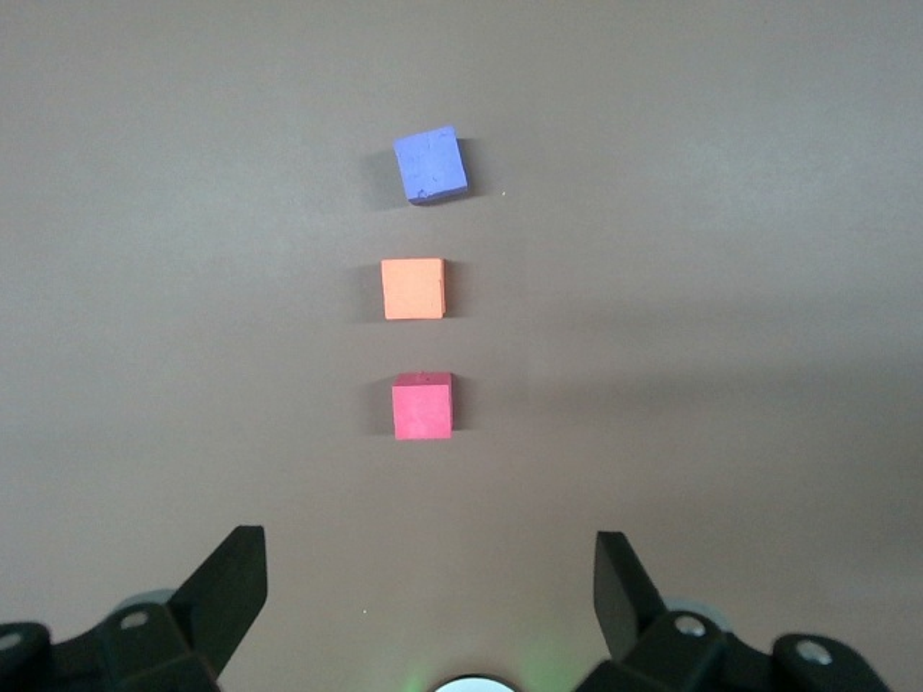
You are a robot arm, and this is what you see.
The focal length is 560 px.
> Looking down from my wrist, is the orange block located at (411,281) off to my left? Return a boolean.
True
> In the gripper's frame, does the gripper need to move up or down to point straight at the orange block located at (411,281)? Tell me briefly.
Go up.
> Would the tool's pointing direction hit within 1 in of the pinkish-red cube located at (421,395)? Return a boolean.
False
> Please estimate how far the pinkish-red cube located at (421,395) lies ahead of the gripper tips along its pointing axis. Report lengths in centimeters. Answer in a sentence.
Moving straight along its axis, the tool tip reaches the level of the pinkish-red cube located at (421,395) after 42.4 cm.
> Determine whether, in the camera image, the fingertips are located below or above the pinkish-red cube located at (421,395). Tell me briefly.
The fingertips appear below the pinkish-red cube located at (421,395) in the camera image.
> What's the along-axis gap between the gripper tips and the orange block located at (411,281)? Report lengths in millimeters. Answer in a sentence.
The gripper's remaining advance to be level with the orange block located at (411,281) is 408 mm.
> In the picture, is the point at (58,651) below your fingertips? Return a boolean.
True.
